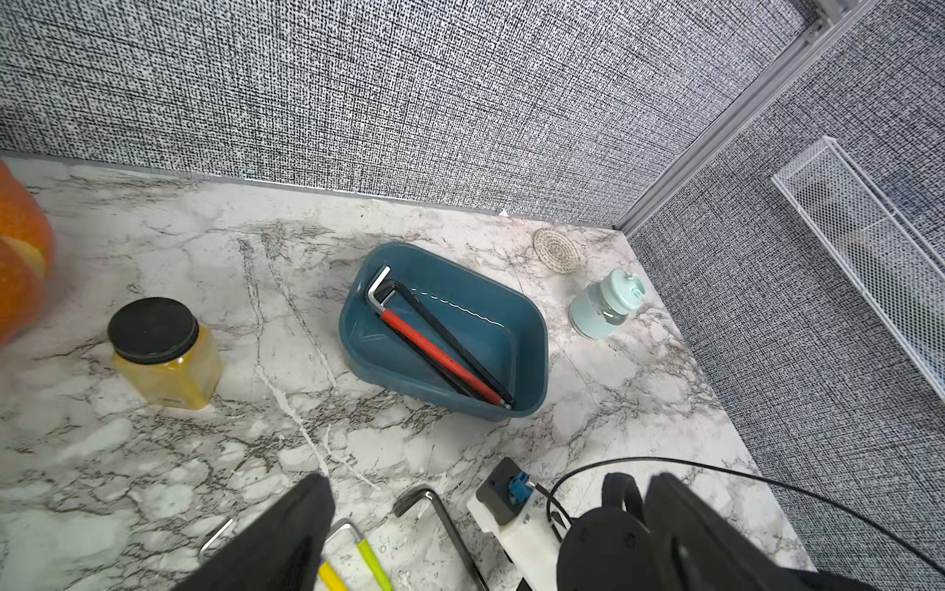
Ignoring sideways offset, the storage box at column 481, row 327 is ahead of the fingertips along the approach axis by 341 mm.
For the fingers to line up with the jar, the hand should shift 209 mm left.
The lateral offset of the red-sleeved key from the gripper fingertips is 56 mm left.
